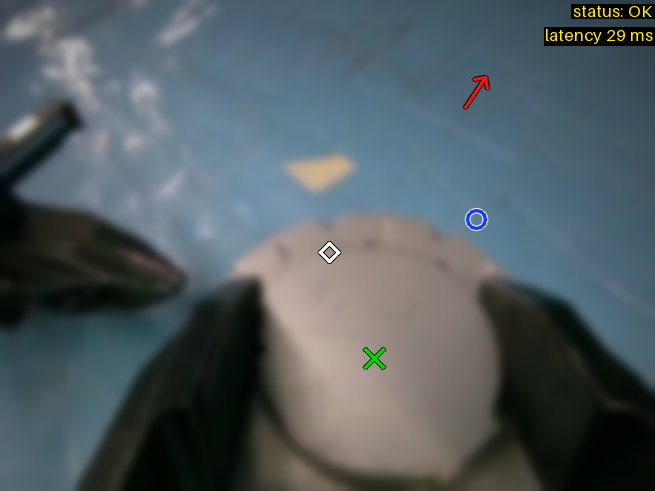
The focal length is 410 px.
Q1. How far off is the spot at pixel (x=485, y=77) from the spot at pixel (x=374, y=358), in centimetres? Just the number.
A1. 17.2

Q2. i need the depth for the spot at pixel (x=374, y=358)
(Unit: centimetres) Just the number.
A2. 8.5

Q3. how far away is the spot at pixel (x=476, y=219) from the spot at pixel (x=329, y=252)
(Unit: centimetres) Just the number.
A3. 8.1

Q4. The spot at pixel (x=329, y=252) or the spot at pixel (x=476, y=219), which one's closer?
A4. spot at pixel (x=329, y=252)

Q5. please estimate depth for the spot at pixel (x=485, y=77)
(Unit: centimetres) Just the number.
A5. 19.9

